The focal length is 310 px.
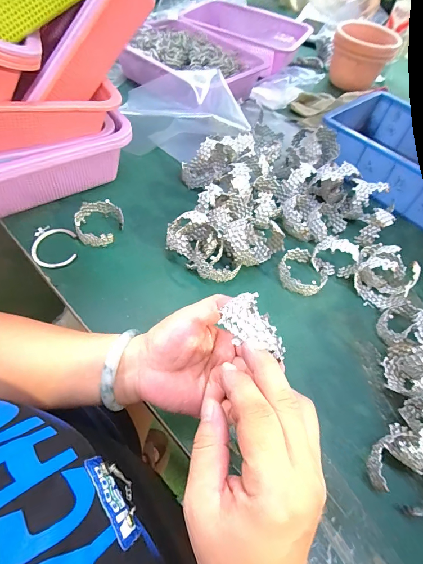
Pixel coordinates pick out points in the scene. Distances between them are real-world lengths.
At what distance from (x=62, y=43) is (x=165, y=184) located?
220 millimetres

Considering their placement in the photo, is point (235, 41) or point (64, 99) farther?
point (235, 41)

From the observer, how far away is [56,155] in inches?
15.08

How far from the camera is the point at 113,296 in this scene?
38.8 centimetres

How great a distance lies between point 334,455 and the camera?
0.982 ft

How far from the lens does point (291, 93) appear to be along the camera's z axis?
724mm

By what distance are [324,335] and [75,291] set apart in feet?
1.00

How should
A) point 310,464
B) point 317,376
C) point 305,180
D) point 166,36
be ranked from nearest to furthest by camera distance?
point 310,464 < point 317,376 < point 305,180 < point 166,36

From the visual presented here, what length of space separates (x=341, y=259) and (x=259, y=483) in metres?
0.37

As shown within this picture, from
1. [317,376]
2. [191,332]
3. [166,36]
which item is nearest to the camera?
[191,332]

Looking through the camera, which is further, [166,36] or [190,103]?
[166,36]

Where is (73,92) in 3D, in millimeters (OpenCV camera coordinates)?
(-160, -221, 366)

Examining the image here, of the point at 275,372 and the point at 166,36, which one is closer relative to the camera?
the point at 275,372

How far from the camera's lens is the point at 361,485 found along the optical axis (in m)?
0.29

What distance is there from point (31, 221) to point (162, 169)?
22.1cm

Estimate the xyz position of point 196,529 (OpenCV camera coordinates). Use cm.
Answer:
(-0.8, 12.5, 15.8)

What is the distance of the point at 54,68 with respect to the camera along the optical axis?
13.36 inches

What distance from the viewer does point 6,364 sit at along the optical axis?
0.25m

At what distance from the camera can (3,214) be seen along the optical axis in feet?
1.35

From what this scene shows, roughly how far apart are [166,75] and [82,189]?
29.3cm

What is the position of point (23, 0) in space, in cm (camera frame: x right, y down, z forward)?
(-17.7, -26.5, 29.5)

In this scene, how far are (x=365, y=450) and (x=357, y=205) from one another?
0.33 m

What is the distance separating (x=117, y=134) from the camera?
418 mm
